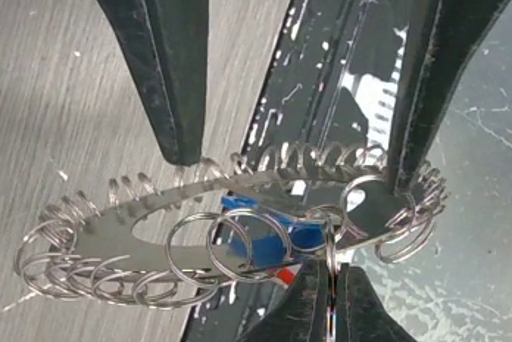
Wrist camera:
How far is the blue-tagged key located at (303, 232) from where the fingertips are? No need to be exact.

2 cm, roughly.

